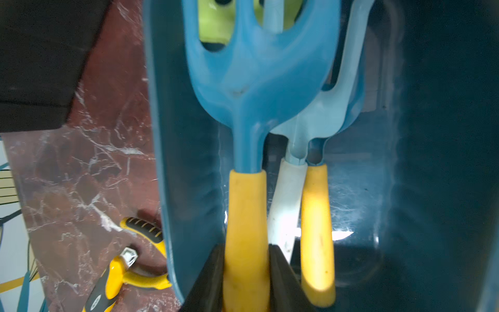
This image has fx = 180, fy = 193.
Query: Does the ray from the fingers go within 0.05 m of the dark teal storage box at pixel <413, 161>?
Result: Nope
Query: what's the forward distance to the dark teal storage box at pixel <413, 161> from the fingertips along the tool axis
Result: 3.6 cm
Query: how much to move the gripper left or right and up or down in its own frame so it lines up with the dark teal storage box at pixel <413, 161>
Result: Right: 10.7 cm; up: 3.3 cm
